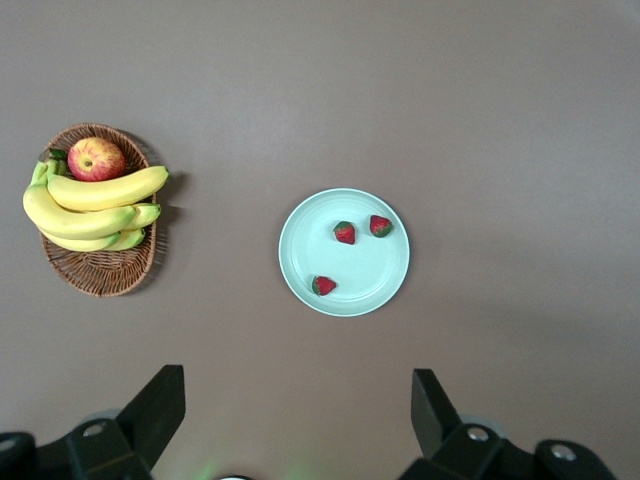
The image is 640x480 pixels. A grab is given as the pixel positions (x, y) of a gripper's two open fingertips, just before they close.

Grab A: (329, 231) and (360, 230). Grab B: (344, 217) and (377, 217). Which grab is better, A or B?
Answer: A

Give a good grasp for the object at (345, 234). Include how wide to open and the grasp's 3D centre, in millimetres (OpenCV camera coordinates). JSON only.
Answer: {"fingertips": [[329, 232], [360, 231]], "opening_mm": 49, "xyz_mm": [34, -19, 601]}

